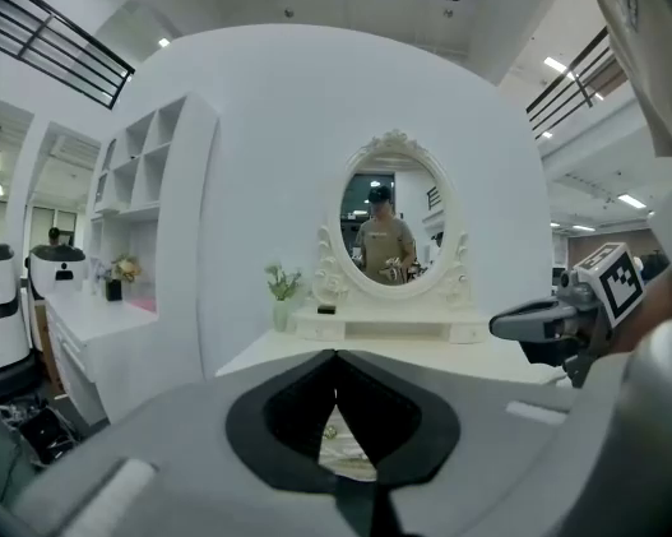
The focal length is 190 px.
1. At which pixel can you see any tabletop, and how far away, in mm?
(438, 352), 577 mm
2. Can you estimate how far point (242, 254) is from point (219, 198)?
343 mm.
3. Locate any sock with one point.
I don't see the sock anywhere in the frame.
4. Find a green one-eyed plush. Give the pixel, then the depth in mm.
I'd need a view that shows the green one-eyed plush, and this one doesn't.
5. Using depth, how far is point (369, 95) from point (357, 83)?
111 mm.
